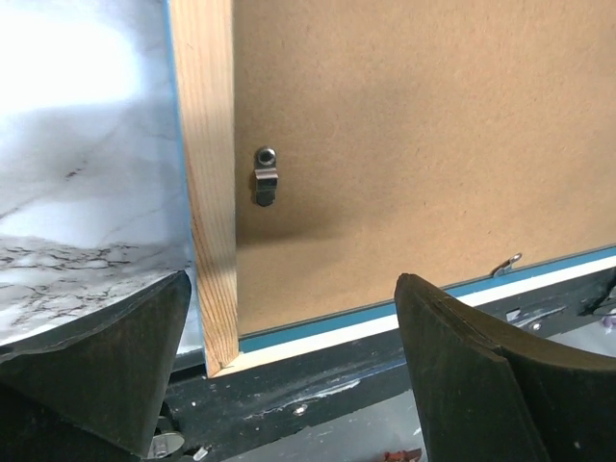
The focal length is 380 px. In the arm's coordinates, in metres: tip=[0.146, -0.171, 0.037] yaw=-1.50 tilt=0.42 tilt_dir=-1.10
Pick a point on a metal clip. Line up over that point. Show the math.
Metal clip: pixel (267, 175)
Going straight down, the gripper lands at: (278, 252)
Gap right in the image ≈ -0.002 m
Gap up in the image ≈ 0.040 m
Image right, in the arm's axes = (cos(yaw), sin(yaw)) = (cos(-1.50), sin(-1.50)) = (0.071, -0.997)
Image up, in the arm's axes = (-sin(yaw), cos(yaw)) = (0.997, 0.071)
Move = gap right × image right + gap up × image up = -0.002 × (0.071, -0.997) + 0.040 × (0.997, 0.071) = (0.040, 0.005) m
Target = tip + move = (0.146, -0.171) + (0.040, 0.005) = (0.186, -0.166) m
Distance to move = √(0.040² + 0.005²) = 0.040 m
Lined up before the move (within 0.02 m)? 0.040 ≥ 0.02, so no
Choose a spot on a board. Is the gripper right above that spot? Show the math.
Board: pixel (414, 144)
Going straight down, the gripper lands at: (278, 252)
Gap right in the image ≈ 0.061 m
Gap up in the image ≈ 0.039 m
Image right, in the arm's axes = (cos(yaw), sin(yaw)) = (cos(-1.50), sin(-1.50)) = (0.071, -0.997)
Image up, in the arm's axes = (-sin(yaw), cos(yaw)) = (0.997, 0.071)
Move = gap right × image right + gap up × image up = 0.061 × (0.071, -0.997) + 0.039 × (0.997, 0.071) = (0.043, -0.058) m
Target = tip + move = (0.146, -0.171) + (0.043, -0.058) = (0.189, -0.229) m
Distance to move = √(0.043² + (-0.058)²) = 0.072 m
Lined up (within 0.02 m)? 0.072 ≥ 0.02, so no
